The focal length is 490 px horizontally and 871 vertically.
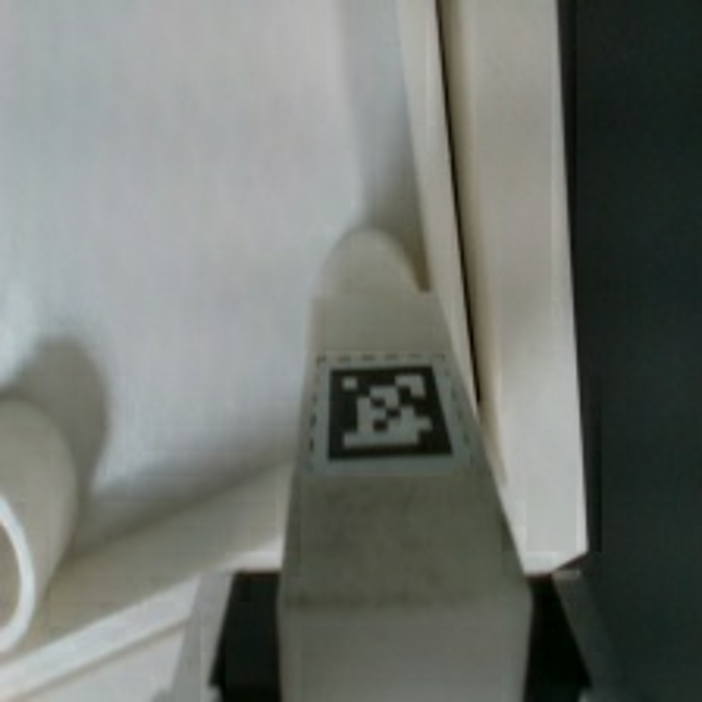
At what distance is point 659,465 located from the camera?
0.536 feet

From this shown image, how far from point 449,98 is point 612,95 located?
0.186 feet

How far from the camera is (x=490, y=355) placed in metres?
0.124

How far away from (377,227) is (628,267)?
76mm

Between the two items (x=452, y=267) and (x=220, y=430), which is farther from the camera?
(x=220, y=430)

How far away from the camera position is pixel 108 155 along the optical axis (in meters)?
0.136

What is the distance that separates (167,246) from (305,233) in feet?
0.129

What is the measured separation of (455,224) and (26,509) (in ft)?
0.398

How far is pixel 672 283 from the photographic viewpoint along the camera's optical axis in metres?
0.151

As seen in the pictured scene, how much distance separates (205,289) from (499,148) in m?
0.085

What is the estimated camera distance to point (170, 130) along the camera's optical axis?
13.6cm

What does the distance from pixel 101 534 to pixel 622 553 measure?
17.3cm

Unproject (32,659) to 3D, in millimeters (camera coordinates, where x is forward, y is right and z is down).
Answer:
(139, -91, 50)

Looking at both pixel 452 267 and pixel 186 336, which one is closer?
pixel 452 267

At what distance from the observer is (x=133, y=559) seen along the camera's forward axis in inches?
5.94

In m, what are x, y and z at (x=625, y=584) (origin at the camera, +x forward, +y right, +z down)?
(0.172, 0.093, 0.047)

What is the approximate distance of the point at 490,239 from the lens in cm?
11.8

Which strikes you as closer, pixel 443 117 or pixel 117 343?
pixel 443 117

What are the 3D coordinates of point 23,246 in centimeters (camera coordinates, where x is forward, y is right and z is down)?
(14.1, -9.4, -1.6)

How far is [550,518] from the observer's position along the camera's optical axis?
0.134 m

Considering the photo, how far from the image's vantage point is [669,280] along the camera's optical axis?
151mm
